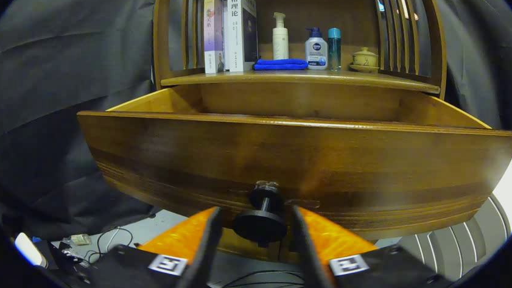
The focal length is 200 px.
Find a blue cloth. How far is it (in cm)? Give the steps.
Location: (280, 64)
Opposite edges: (254, 64), (308, 64)
Size in the image = 308 - 254 = 54 px
True size: about 13.4 cm
Distance = focal length * true size / size in the image = 200 * 13.4 / 54 = 49.6 cm
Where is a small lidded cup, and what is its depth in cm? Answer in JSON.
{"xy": [364, 58], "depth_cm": 46.3}
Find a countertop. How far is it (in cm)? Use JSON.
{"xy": [232, 79], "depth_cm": 32.1}
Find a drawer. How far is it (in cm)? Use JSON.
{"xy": [292, 166], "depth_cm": 14.1}
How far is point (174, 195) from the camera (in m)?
0.199
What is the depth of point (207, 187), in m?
0.176
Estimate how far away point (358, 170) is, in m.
0.130
